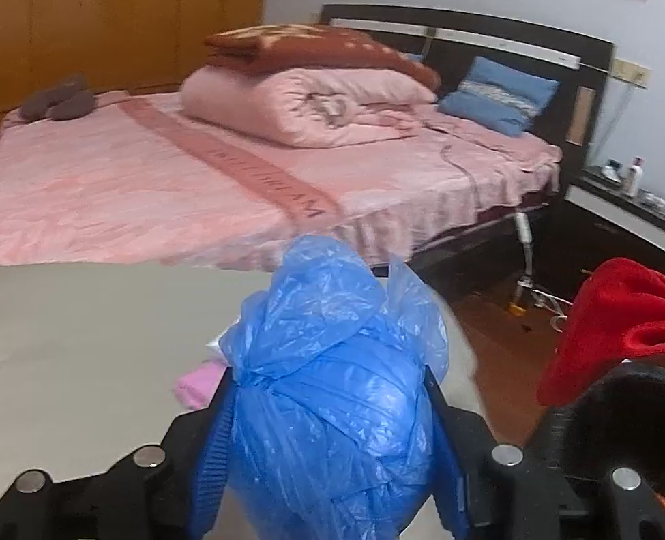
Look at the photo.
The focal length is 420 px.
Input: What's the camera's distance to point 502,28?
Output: About 1.62 m.
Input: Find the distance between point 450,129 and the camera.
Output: It's roughly 1.54 m from the lens.
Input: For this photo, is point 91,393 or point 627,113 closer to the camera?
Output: Point 91,393 is closer.
